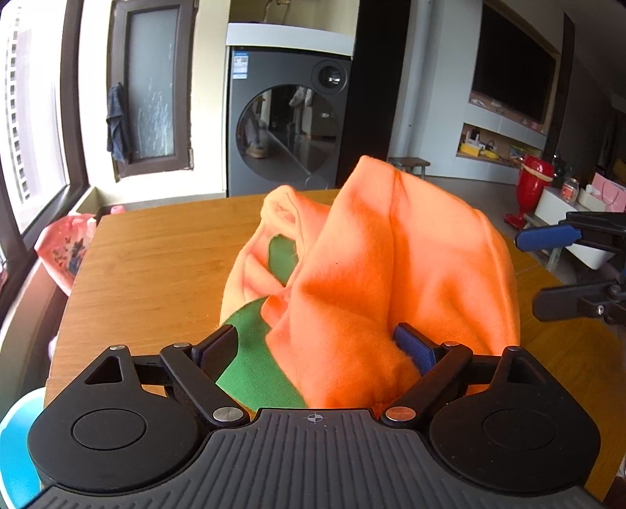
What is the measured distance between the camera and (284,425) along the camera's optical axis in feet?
0.19

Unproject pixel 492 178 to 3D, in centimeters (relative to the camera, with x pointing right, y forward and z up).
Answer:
(196.0, 266.6, 86.5)

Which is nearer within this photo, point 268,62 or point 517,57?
point 268,62

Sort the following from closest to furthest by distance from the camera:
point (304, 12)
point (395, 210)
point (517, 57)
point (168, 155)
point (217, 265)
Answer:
point (395, 210) < point (217, 265) < point (168, 155) < point (304, 12) < point (517, 57)

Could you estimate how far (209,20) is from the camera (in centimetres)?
97.9

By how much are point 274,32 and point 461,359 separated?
1523mm

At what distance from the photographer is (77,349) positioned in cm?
17.5

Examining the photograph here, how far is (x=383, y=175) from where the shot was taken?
0.647 feet

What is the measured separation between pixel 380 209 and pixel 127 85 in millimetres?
1547

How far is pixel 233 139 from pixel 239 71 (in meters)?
0.35

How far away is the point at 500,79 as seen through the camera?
200.4 cm

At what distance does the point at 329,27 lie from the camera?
1504 millimetres

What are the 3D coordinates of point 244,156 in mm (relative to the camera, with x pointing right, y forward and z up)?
(-351, 1403, 519)

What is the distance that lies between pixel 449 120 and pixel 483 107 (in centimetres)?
51.3

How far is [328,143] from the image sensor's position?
1512 mm

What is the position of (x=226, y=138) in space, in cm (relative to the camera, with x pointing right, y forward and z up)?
(-43.2, 133.1, 59.8)

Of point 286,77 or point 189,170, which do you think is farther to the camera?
point 189,170

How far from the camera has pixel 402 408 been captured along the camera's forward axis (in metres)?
0.07

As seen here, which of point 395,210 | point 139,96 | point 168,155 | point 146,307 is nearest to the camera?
point 395,210

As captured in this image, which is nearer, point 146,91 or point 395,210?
point 395,210

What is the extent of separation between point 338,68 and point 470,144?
1.83 metres

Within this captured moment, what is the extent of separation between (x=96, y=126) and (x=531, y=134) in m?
4.09

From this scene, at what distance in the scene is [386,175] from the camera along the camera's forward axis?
0.20 metres
